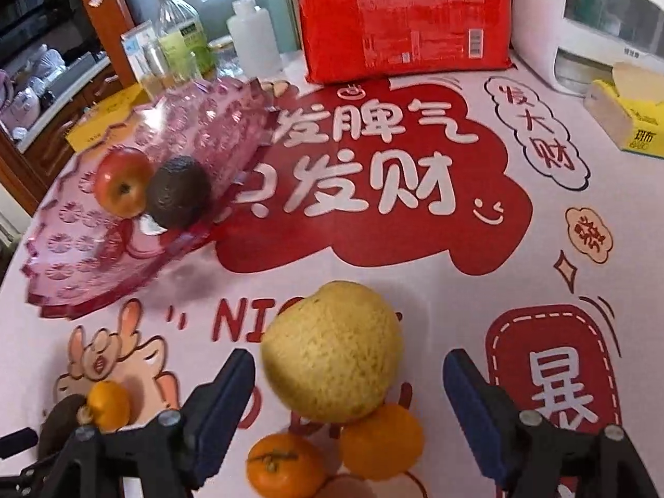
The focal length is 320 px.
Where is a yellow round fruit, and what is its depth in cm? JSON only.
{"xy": [331, 353], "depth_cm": 11.6}
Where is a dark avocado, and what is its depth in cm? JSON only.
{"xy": [178, 193], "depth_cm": 20.6}
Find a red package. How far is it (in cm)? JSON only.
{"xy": [380, 19], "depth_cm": 27.6}
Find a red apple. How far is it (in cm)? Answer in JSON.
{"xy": [123, 174], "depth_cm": 22.7}
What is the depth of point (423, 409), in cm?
16.0
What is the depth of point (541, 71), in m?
0.315
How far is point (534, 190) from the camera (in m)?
0.231
